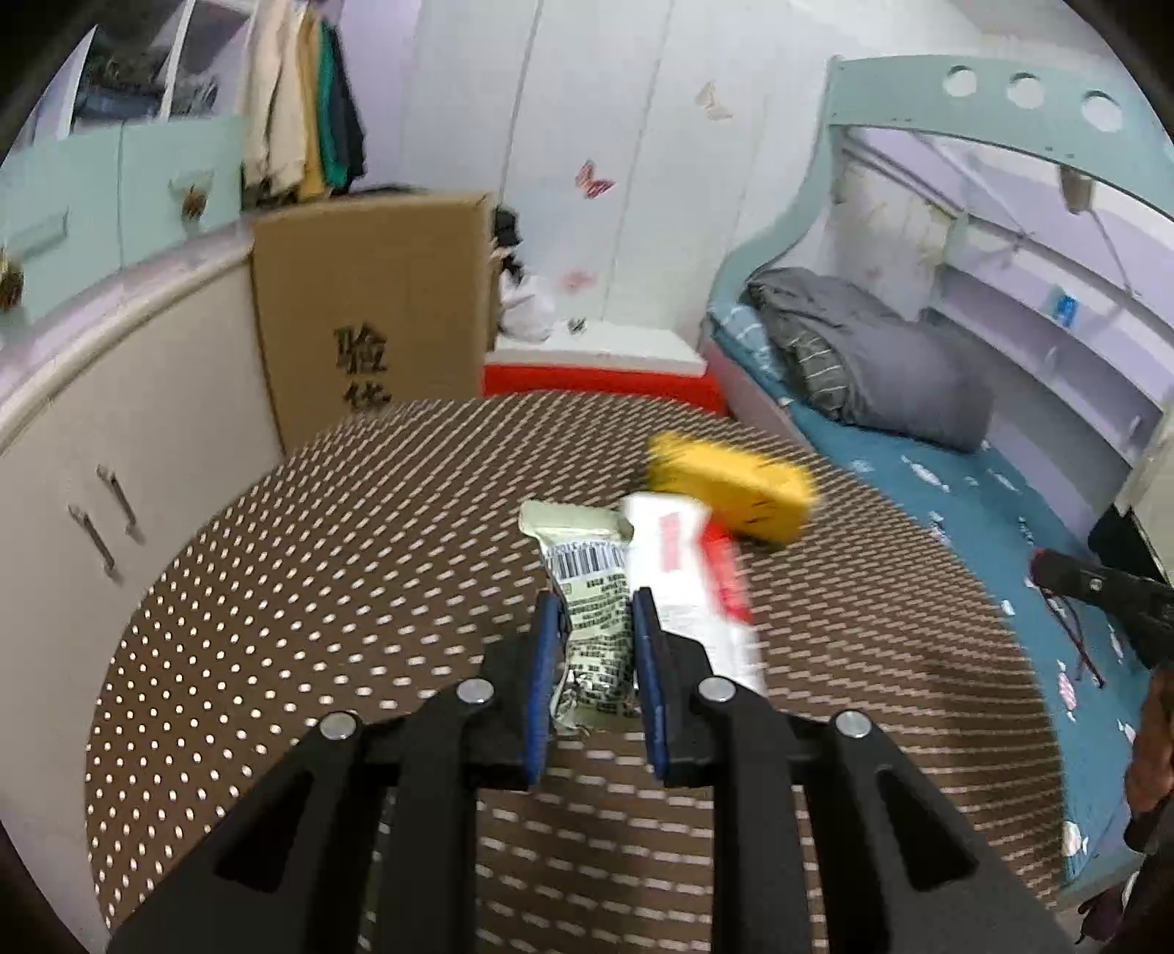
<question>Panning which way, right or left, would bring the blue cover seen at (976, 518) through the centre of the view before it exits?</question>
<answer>right</answer>
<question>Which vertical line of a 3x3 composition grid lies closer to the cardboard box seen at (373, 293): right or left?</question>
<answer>left</answer>
